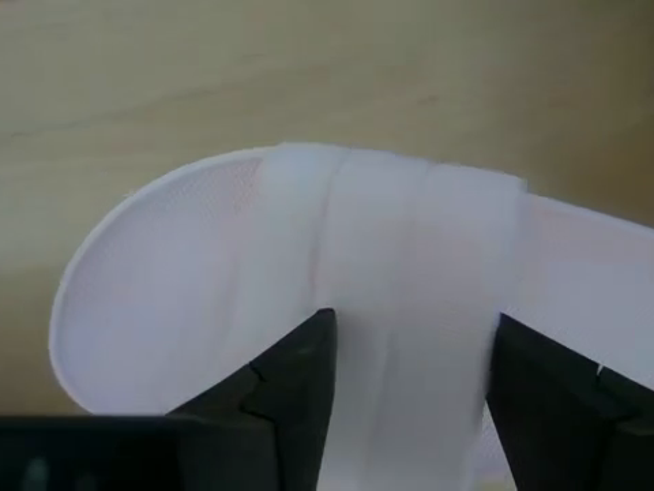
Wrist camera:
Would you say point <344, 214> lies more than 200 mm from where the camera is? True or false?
False.
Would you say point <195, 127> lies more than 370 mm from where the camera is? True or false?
False.
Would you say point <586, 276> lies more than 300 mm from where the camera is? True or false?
False.
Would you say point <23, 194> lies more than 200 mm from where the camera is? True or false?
False.
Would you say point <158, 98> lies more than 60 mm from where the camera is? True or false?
True.
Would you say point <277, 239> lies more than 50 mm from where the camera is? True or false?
True.
